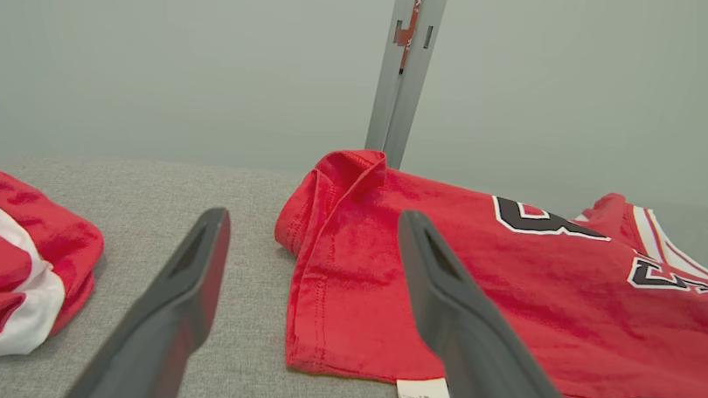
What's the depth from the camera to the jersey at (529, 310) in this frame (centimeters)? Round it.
30 centimeters
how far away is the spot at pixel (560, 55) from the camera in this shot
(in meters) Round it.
0.75 meters
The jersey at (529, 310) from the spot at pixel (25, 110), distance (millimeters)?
757 millimeters
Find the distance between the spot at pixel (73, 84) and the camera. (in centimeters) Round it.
62 centimeters
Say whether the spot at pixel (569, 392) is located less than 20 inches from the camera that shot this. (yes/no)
Yes
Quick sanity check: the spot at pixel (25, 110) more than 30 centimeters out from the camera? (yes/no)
Yes
